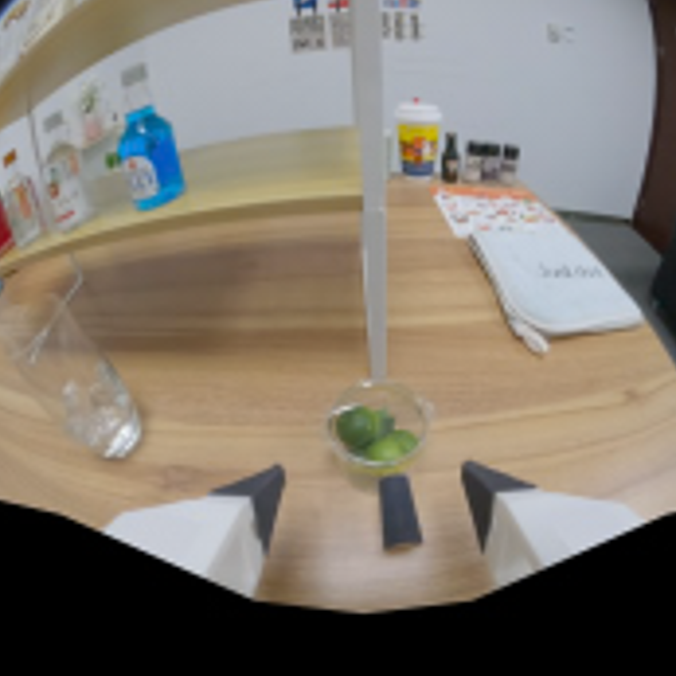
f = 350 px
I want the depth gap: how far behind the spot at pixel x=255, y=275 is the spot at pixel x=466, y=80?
1005 mm
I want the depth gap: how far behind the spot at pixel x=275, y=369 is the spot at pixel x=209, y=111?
1289 mm
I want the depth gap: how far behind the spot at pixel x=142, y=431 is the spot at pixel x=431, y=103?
1286 mm
